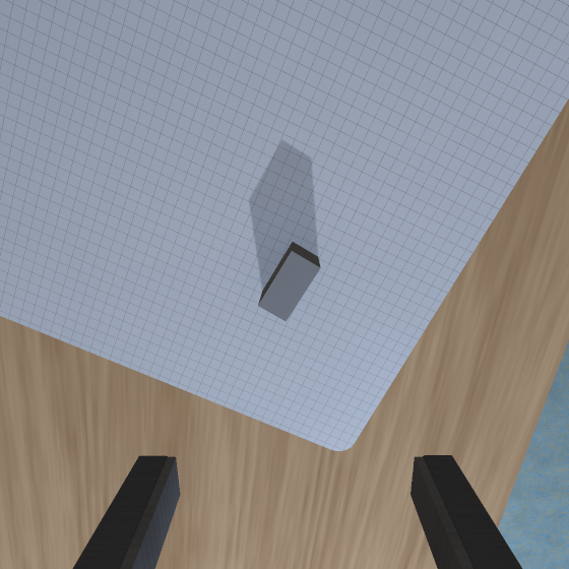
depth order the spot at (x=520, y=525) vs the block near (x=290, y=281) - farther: The spot at (x=520, y=525)
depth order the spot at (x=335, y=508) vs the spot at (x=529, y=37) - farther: The spot at (x=335, y=508)
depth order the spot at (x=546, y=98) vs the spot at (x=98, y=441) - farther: The spot at (x=98, y=441)
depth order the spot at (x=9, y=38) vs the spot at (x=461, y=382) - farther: The spot at (x=461, y=382)
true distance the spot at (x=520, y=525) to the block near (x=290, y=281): 1.429 meters
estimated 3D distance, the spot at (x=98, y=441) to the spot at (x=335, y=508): 0.215 meters
